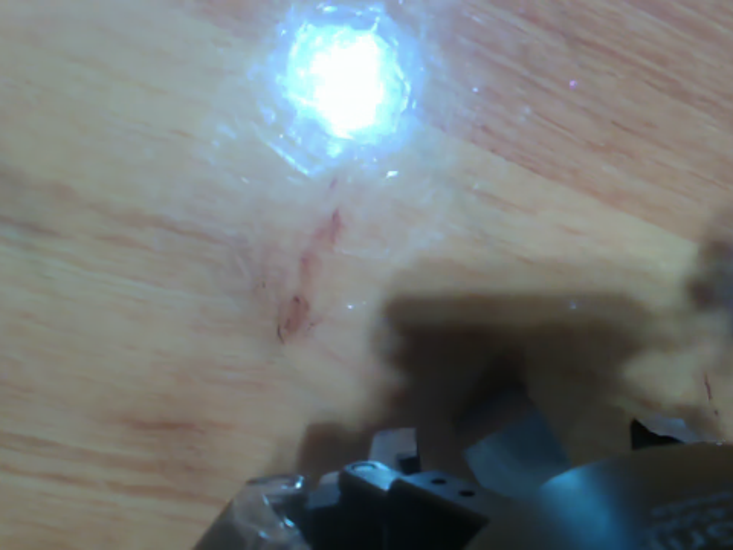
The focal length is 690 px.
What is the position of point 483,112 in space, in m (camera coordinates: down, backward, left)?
(-0.057, -0.242, -0.041)

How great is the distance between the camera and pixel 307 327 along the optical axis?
251mm

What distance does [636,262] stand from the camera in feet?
0.81

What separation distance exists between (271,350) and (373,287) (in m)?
0.04

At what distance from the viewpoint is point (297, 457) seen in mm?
256

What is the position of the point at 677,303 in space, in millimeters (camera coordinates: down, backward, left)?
(10, -248, -113)

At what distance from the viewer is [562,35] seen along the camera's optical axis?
9.39 inches

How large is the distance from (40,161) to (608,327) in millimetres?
209

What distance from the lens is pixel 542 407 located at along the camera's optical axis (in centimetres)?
25.3

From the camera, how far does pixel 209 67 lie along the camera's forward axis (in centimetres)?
24.2

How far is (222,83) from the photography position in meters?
0.24

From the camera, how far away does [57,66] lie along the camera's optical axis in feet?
0.80

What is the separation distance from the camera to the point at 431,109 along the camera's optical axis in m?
0.24

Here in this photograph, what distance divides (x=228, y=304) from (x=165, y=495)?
75 mm

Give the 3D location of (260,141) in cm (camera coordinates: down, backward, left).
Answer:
(-4.7, -24.4, 3.7)

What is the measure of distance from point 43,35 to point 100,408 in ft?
0.43

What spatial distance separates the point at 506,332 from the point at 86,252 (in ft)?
0.50

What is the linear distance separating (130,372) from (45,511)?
0.201 ft
